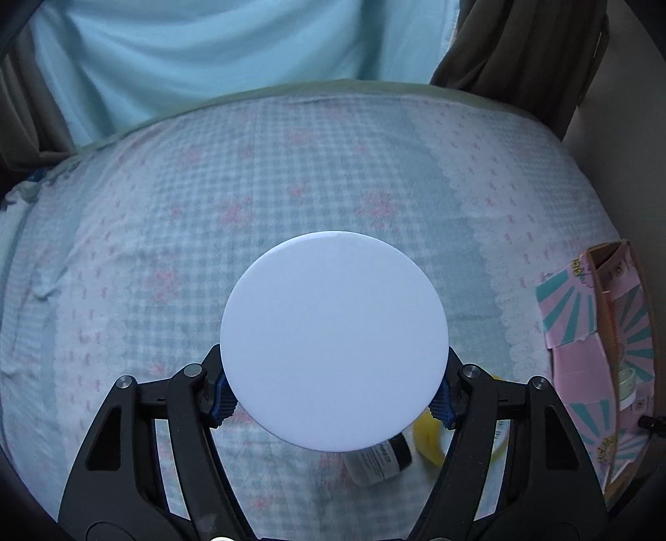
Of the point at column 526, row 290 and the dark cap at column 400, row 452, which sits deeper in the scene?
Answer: That would be the point at column 526, row 290.
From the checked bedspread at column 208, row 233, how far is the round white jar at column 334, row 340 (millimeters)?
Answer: That's roughly 253 millimeters.
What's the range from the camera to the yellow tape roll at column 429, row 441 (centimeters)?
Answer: 15.3 centimeters, roughly.
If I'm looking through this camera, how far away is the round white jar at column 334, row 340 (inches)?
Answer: Approximately 2.7 inches.
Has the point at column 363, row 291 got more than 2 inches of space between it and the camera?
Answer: Yes
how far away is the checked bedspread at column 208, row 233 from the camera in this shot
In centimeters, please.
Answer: Around 27.0 centimeters.
